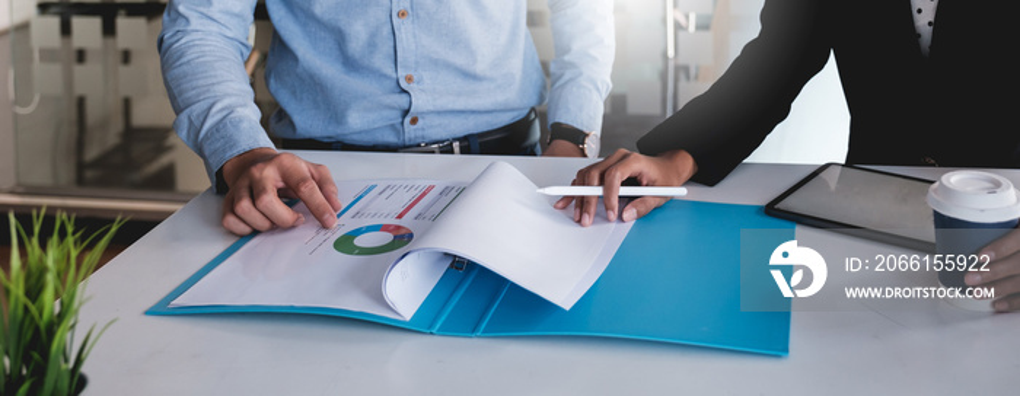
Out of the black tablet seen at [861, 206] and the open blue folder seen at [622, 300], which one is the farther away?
The black tablet

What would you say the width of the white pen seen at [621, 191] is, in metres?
Approximately 0.008 metres

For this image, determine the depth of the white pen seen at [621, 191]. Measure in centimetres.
Approximately 134.2 centimetres

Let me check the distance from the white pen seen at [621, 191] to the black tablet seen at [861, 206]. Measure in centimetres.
Approximately 23.0 centimetres

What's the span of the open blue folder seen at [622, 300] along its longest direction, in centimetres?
Approximately 51.9 centimetres

